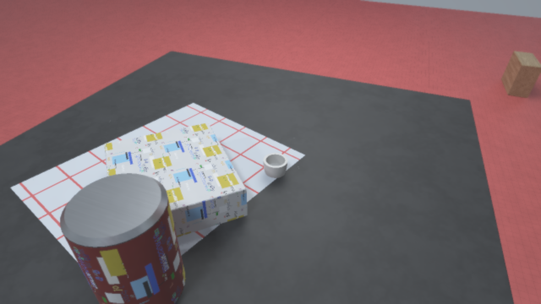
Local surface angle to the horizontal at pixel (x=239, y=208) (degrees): 90
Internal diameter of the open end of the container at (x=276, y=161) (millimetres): 25
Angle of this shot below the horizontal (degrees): 36
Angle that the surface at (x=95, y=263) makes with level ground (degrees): 90
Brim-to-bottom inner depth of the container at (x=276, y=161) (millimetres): 14
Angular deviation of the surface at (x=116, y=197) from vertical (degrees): 90
